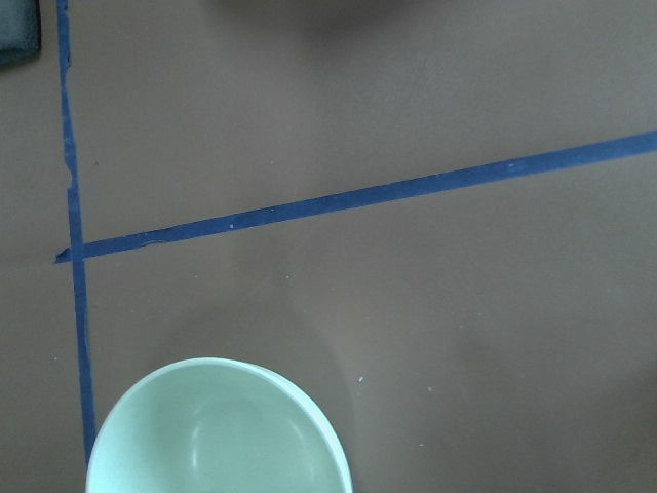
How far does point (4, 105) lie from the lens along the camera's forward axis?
0.34 m

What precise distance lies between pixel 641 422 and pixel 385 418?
0.410ft

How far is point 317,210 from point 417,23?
122mm

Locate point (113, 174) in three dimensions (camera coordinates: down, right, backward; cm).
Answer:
(-4.7, -14.4, -31.6)

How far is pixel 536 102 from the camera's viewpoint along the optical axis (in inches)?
10.03

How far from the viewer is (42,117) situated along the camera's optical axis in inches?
13.19

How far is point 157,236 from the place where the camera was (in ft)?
1.00

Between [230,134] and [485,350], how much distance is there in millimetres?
197

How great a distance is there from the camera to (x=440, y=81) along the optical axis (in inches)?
10.55

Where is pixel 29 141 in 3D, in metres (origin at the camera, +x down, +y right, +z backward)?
(-0.074, -0.213, -0.336)

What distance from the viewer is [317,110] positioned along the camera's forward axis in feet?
0.93

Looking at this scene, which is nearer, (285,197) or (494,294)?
(494,294)

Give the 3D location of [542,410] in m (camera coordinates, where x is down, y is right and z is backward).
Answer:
(0.084, 0.108, -0.241)

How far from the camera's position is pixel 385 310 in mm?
265

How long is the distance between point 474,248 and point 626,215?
0.248 feet

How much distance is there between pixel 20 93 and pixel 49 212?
9.3 centimetres

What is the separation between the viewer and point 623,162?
242 mm

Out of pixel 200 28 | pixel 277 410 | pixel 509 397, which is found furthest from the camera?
pixel 200 28

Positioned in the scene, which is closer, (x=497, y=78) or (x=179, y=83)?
(x=497, y=78)

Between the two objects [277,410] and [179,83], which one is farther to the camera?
[179,83]

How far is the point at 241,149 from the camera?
0.29 meters

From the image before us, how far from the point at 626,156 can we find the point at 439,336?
133 millimetres

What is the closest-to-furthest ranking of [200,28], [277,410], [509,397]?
[509,397] → [277,410] → [200,28]
